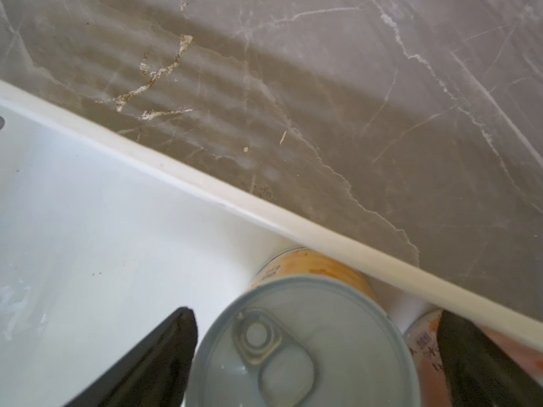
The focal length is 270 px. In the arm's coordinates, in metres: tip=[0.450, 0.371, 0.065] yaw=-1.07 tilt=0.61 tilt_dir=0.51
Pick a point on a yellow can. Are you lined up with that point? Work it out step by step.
Yellow can: pixel (307, 342)
Where the gripper would land if it went straight down: (313, 322)
Offset right in the image ≈ -0.002 m
Offset up in the image ≈ -0.004 m
Image right, in the arm's axes = (cos(yaw), sin(yaw)) = (cos(-1.07), sin(-1.07)) = (0.480, -0.877)
Image up, in the arm's axes = (-sin(yaw), cos(yaw)) = (0.877, 0.480)
Move = offset right × image right + offset up × image up = -0.002 × (0.480, -0.877) + (-0.004) × (0.877, 0.480) = (-0.004, 0.000) m
New position = tip + move = (0.450, 0.371) + (-0.004, 0.000) = (0.446, 0.371) m
Distance to move = √((-0.004)² + 0.000²) = 0.004 m
Lined up (within 0.02 m)? 0.004 < 0.02, so yes
